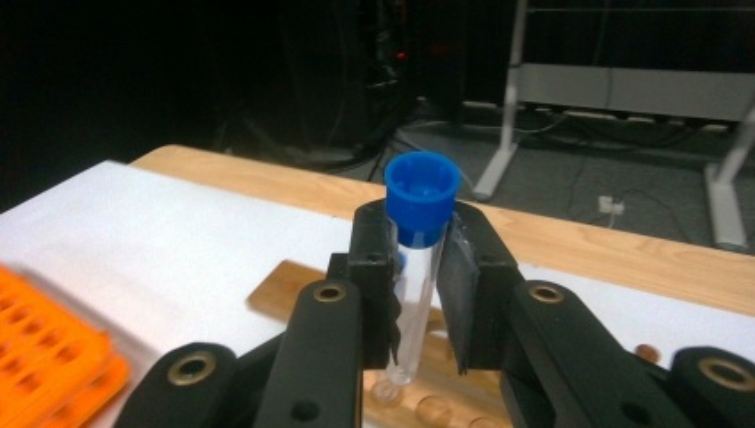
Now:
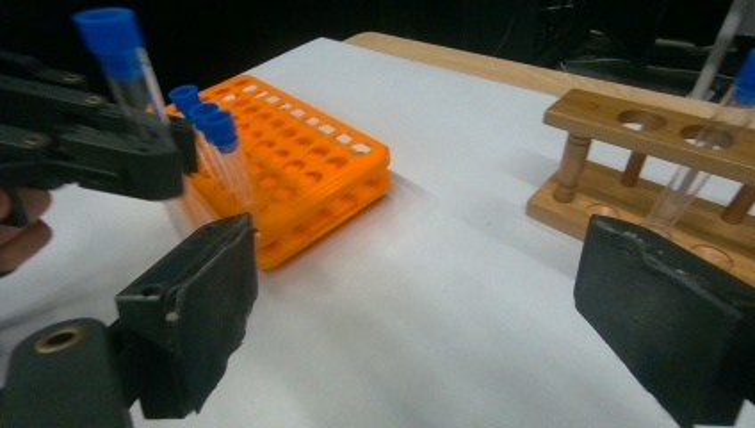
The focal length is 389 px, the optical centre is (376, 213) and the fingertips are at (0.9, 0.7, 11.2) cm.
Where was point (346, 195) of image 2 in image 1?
[61, 409]
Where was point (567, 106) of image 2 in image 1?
[269, 287]
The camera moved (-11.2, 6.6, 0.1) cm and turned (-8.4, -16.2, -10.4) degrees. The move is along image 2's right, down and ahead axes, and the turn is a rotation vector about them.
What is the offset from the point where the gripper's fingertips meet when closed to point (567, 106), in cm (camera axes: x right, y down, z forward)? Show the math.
Match in image 1: (269, 287)
Lens distortion: small
Corrected for the turn = (269, 287) rotated by (8.4, 16.2, 10.4) degrees = (376, 218)
Shift in x = 376 - 567 = -191 px
Pixels from centre = 376 - 376 = 0 px
Depth = (focal length * move right - pixels from centre * move ahead) / shift = (389 * (-11.2) - 0 * 0.1) / (-191) = (-4356.8 - 0) / (-191) = -4356.8 / (-191) = 22.8 cm
Right of the camera = (x - centre x) * depth / focal length = (567 - 376) * 22.8 / 389 = 11.2 cm
Down from the camera = (y - centre y) * depth / focal length = (106 - 213) * 22.8 / 389 = -6.3 cm
From the fingertips = (right, down, depth) - fingertips = (11.2, -6.3, 22.8) - (0.9, 0.7, 11.2) = (10.3, -7.0, 11.6) cm
Is that point where the fingertips would close? no
